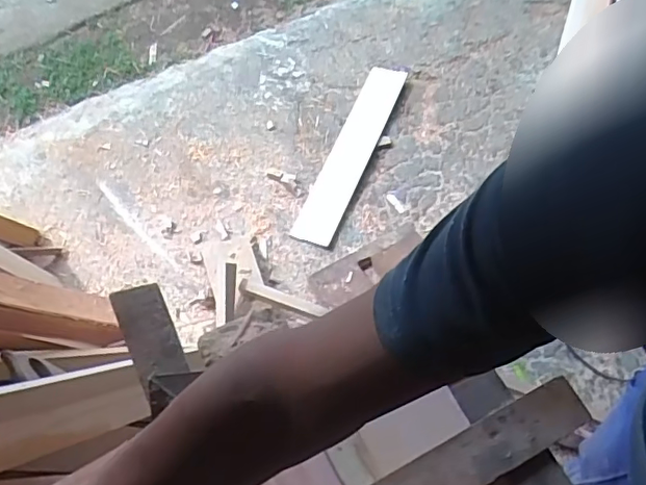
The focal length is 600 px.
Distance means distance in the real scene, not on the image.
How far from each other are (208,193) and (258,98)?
358mm

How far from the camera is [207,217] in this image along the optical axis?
1.58m

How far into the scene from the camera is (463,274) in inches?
11.07

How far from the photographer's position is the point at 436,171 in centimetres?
166.9

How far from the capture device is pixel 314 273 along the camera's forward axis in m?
1.49

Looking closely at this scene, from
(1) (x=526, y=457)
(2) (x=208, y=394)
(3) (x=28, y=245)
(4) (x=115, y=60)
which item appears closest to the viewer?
(2) (x=208, y=394)

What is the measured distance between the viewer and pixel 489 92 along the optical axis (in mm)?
1796

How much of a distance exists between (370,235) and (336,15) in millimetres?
871

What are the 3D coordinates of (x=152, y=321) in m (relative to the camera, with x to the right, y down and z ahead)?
(-0.199, 0.092, 0.701)

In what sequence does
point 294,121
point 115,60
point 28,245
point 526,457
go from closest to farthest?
point 526,457 < point 28,245 < point 294,121 < point 115,60

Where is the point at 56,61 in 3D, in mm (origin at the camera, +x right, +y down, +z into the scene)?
(-863, -585, 1948)

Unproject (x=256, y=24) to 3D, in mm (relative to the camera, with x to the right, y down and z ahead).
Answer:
(-228, -746, 2056)

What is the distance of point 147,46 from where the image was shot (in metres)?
2.00

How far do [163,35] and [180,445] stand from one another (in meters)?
1.91

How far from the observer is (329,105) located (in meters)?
1.76

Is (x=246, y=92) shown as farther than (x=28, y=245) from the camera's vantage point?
Yes

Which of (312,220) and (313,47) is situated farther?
(313,47)

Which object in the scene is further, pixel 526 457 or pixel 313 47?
pixel 313 47

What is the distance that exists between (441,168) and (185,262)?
74.1cm

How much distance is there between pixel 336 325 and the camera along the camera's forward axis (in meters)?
0.35

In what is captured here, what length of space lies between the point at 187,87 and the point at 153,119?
0.15m

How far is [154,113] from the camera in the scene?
1.73 meters

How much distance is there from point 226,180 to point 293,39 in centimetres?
57.3
